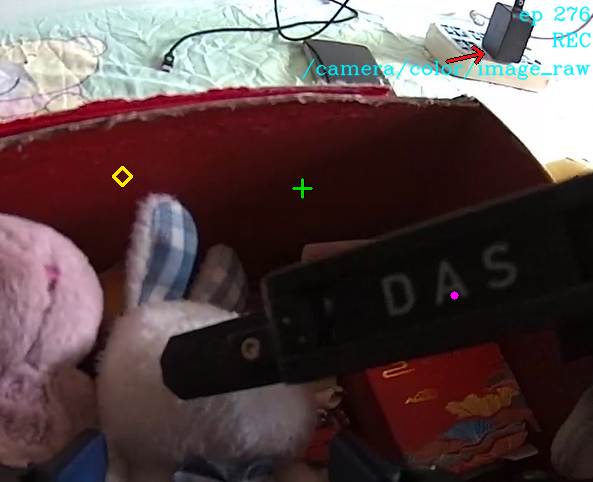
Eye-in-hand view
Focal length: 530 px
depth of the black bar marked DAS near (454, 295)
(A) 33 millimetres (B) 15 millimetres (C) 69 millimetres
C
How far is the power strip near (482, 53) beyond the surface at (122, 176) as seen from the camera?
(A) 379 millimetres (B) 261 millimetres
A
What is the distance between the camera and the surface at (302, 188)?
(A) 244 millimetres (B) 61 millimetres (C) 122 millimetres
A
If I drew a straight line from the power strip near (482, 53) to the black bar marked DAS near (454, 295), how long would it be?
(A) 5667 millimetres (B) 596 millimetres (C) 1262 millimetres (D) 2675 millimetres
B
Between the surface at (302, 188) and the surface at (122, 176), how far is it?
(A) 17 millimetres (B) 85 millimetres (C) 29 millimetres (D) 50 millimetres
B
